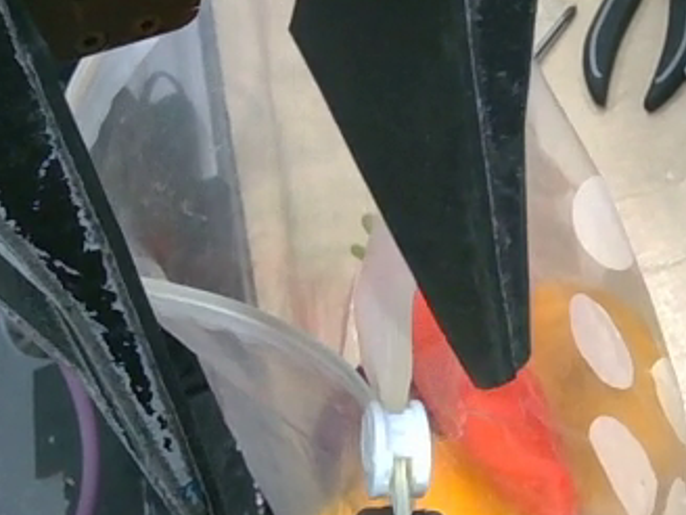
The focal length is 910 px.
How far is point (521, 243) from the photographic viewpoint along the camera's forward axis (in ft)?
0.436

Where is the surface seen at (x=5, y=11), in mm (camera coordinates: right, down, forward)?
(-33, -24, 93)

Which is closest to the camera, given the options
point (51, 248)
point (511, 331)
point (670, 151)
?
point (51, 248)

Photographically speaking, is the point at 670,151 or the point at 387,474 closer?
the point at 387,474

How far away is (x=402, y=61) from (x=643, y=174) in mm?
327

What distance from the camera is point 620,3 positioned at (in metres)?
0.468

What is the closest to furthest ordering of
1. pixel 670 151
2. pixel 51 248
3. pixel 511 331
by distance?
pixel 51 248 → pixel 511 331 → pixel 670 151

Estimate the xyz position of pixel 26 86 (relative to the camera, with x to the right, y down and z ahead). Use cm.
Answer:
(-3.2, -1.7, 9.6)

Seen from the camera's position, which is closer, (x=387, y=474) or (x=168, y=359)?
(x=168, y=359)

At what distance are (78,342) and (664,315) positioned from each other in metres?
0.332

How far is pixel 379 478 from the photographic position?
14.1 centimetres

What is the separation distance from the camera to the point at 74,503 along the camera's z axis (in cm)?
47.4

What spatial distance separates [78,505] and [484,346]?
38.4 centimetres

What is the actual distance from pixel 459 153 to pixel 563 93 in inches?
14.25

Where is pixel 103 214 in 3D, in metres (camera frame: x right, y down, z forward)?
(-0.027, -0.005, 0.106)

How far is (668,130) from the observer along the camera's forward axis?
17.12 inches

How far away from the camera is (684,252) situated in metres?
0.404

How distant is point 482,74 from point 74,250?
5.6cm

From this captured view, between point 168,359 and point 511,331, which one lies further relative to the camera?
point 511,331

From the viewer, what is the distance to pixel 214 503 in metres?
0.123

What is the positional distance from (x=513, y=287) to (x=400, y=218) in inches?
0.99

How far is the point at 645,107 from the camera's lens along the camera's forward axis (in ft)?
1.465

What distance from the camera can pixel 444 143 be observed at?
13.1cm
